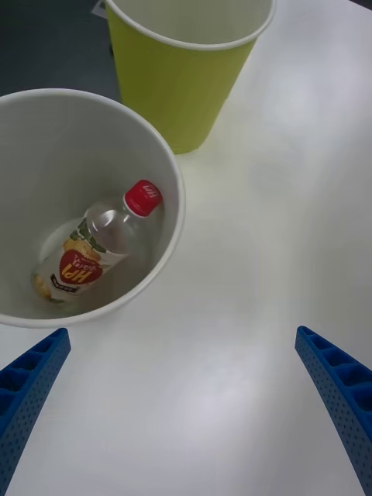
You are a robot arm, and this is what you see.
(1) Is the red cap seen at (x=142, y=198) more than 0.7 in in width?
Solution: yes
